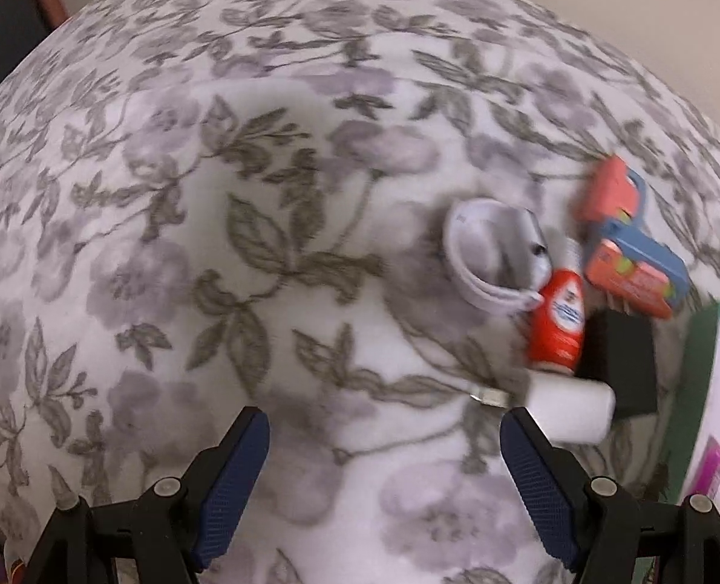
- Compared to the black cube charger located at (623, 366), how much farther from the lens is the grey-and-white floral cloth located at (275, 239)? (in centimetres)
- The grey-and-white floral cloth located at (275, 239) sits 4.9 cm further back.
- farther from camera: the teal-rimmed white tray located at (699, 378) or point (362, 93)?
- Probably point (362, 93).
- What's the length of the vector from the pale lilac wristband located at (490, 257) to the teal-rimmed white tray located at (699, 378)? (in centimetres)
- They're about 15.2 cm apart.
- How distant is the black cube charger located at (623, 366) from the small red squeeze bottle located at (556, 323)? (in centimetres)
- 4.1 cm
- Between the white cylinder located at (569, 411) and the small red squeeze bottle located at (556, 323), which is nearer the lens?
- It looks like the white cylinder is nearer.
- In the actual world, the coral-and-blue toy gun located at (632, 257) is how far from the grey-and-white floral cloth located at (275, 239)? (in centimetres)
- Best guess: 19.3 cm.
